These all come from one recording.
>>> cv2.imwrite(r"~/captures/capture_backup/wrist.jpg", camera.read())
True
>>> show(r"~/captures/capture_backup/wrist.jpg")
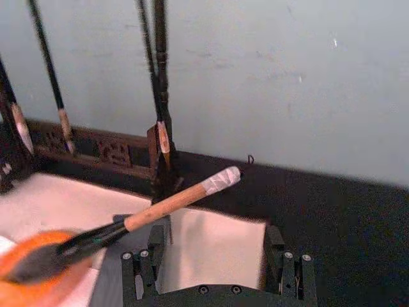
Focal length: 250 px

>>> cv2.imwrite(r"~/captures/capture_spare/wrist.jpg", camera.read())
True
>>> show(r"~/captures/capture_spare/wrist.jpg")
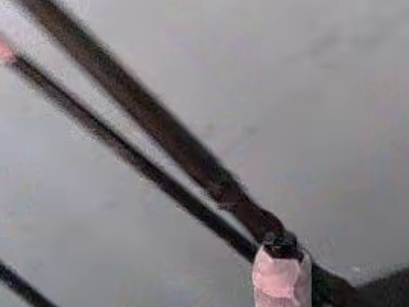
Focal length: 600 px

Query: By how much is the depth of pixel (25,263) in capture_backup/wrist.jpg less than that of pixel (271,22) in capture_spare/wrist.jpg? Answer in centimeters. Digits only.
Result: 12.8
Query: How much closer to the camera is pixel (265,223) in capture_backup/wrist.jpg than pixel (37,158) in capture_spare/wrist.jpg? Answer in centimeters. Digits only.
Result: 18.9
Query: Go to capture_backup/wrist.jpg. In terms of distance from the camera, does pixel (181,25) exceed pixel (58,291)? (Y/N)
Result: Y.
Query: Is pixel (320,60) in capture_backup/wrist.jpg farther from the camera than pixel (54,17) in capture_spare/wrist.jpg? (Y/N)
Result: Y.
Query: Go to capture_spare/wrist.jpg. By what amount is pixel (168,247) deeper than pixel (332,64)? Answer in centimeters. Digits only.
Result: 16.6
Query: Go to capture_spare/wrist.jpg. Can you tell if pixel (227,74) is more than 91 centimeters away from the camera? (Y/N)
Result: N.
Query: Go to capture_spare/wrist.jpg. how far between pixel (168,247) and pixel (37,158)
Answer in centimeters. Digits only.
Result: 13.3
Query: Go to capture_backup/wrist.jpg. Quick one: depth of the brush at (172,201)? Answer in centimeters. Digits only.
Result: 22.2
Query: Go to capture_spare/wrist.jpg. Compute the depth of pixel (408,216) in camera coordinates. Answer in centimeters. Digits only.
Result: 41.6
